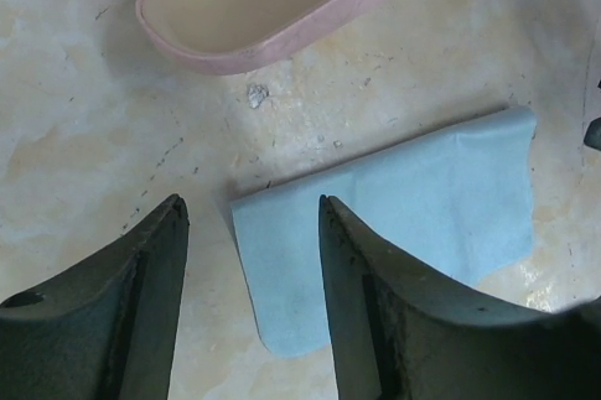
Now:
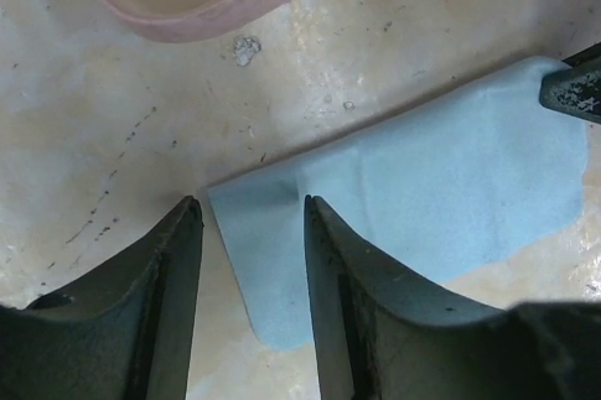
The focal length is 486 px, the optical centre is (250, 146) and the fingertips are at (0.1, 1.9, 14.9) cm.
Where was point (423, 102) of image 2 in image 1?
[399, 142]
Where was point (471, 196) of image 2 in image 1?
[443, 225]
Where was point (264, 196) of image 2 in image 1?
[273, 212]
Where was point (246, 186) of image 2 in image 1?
[258, 202]
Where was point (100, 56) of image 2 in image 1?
[141, 95]
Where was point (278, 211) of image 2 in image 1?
[284, 226]
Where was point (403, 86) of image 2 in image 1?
[381, 129]
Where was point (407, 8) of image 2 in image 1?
[382, 68]
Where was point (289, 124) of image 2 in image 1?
[290, 157]
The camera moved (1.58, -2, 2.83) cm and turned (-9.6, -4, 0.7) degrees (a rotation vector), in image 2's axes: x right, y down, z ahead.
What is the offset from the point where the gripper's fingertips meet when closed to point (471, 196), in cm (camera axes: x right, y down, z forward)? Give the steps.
In image 1: (443, 225)
Lens distortion: small
Corrected for the turn = (443, 225) rotated by (9.6, 4, -0.7) degrees = (481, 141)
Shift in y = 141 − 196 = -55 px
Pixels from centre = 141 − 146 = -5 px
Depth = (focal length × move down − pixels from centre × move ahead) ÷ shift = (486 × (-2) − (-5) × 2.83) ÷ (-55) = (-972 − (-14.15)) ÷ (-55) = -957.85 ÷ (-55) = 17.4 cm
Right of the camera = (x − centre x) × depth ÷ focal length = (471 − 250) × 17.4 ÷ 486 = 7.9 cm
Down from the camera = (y − centre y) × depth ÷ focal length = (196 − 146) × 17.4 ÷ 486 = 1.8 cm
Offset = (right, down, depth) − fingertips = (7.9, 1.8, 17.4) − (0.1, 1.9, 14.9) = (7.8, -0.1, 2.5) cm
If I closed now, would that point be between the fingertips? no
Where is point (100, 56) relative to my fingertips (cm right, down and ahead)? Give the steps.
In image 1: (141, 95)
Lens distortion: small
Corrected for the turn = (141, 95) rotated by (9.6, 4, -0.7) degrees = (172, 13)
Shift in x = 172 − 100 = 72 px
Pixels from centre = 172 − 250 = -78 px
Depth = (focal length × move right − pixels from centre × move ahead) ÷ shift = (486 × 1.58 − (-78) × 2.83) ÷ 72 = (767.88 − (-220.74)) ÷ 72 = 988.62 ÷ 72 = 13.7 cm
Right of the camera = (x − centre x) × depth ÷ focal length = (100 − 250) × 13.7 ÷ 486 = -4.2 cm
Down from the camera = (y − centre y) × depth ÷ focal length = (56 − 146) × 13.7 ÷ 486 = -2.5 cm
Offset = (right, down, depth) − fingertips = (-4.2, -2.5, 13.7) − (0.1, 1.9, 14.9) = (-4.3, -4.4, -1.2) cm
If I closed now, would that point be between the fingertips? no
